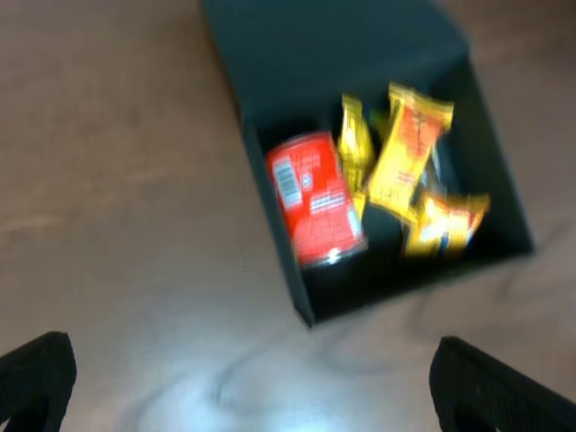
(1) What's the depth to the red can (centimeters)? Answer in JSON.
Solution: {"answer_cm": 31.9}
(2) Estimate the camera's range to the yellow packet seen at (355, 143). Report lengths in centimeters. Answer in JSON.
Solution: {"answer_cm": 35.6}
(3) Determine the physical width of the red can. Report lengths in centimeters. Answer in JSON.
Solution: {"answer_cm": 5.7}
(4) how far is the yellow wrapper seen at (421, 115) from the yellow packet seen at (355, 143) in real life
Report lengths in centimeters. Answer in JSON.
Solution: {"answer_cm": 6.2}
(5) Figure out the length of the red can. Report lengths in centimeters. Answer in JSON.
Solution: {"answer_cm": 10.6}
